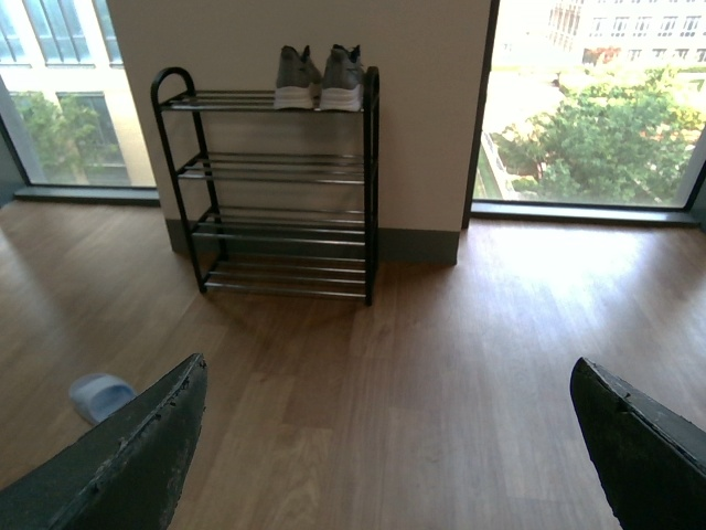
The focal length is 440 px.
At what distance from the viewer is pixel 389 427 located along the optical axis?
0.836 meters

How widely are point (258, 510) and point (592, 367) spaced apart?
75.4 centimetres

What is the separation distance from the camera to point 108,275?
1341mm

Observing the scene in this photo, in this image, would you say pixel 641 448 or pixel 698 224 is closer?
pixel 641 448

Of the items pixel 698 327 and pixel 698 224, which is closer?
pixel 698 327

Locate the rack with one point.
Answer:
(269,170)

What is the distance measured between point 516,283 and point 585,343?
0.261 m

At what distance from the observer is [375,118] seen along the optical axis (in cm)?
98.3

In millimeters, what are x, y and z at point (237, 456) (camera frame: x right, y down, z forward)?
(-211, 341, 800)

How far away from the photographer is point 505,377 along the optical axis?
933 mm

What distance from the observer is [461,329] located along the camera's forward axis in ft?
3.493

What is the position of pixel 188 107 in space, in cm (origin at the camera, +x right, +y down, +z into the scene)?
(-39.5, -38.9, 104.5)

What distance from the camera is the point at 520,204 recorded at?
4.967ft

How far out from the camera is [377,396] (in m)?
0.901

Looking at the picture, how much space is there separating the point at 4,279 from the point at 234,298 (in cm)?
76.0

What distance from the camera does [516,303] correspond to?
3.758ft

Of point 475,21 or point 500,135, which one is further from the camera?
point 500,135

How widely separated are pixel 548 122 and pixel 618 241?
1.433 ft
